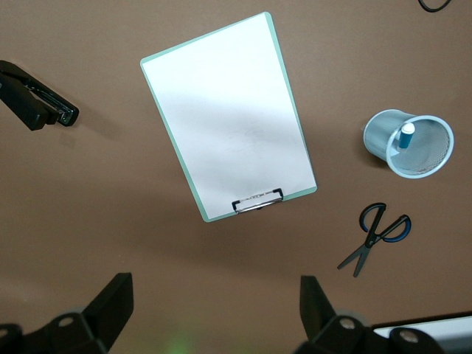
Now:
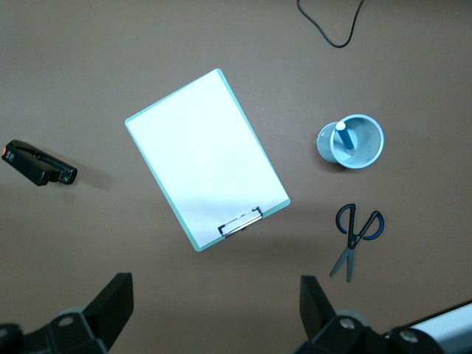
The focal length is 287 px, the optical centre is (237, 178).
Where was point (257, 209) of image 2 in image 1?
[279, 191]
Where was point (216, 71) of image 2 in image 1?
[264, 16]
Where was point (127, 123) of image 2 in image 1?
[143, 64]
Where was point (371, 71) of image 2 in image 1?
[458, 52]
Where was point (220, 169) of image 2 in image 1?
[246, 139]
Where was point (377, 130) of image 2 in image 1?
[447, 139]
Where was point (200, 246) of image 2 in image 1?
[209, 218]
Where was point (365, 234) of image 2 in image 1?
[386, 236]
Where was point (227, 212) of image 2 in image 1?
[245, 188]
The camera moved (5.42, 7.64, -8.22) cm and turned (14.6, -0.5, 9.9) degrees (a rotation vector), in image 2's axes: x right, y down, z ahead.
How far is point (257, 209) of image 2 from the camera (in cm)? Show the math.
In image 1: (279, 191)
Lens distortion: small
Without the rotation = (279, 191) rotated by (-14.6, 0.5, -9.9) degrees = (292, 258)
Shift in y = 258 - 209 = 49 px
Pixels from centre = 258 - 178 = 80 px
Depth = (focal length * move down - pixels from centre * move ahead) / shift = (287 * 7.64 - 80 * (-8.22)) / 49 = (2192.68 - (-657.6)) / 49 = 2850.28 / 49 = 58.2 cm
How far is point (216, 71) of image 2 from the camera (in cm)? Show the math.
In image 1: (264, 16)
Lens distortion: small
Without the rotation = (264, 16) rotated by (-14.6, 0.5, -9.9) degrees = (244, 99)
Shift in x = 244 - 216 = 28 px
Pixels from centre = 244 - 237 = 7 px
Depth = (focal length * move right - pixels from centre * move ahead) / shift = (287 * 5.42 - 7 * (-8.22)) / 28 = (1555.54 - (-57.54)) / 28 = 1613.08 / 28 = 57.6 cm
